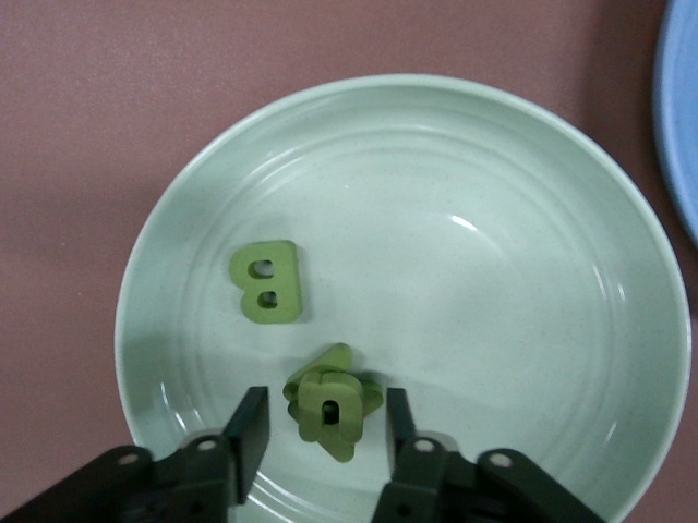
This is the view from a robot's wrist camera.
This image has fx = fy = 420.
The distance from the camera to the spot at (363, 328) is 16.8 centimetres.
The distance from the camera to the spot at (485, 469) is 10.6 centimetres.
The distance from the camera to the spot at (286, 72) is 15.6 centimetres.
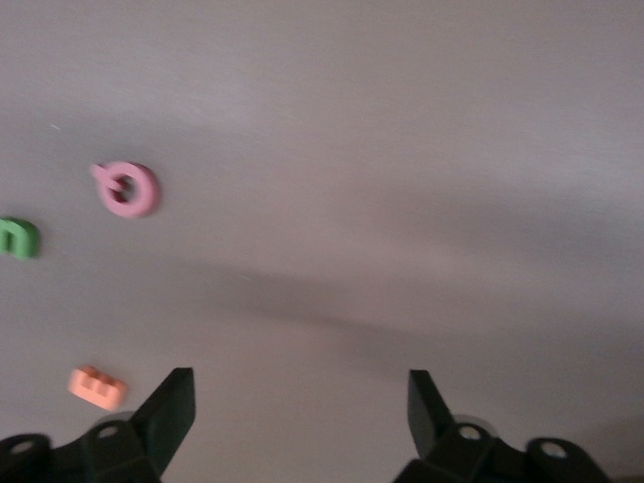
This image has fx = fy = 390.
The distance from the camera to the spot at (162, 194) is 23.6 centimetres.
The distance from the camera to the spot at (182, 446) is 27.5 centimetres.
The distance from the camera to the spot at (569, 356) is 23.1 centimetres.
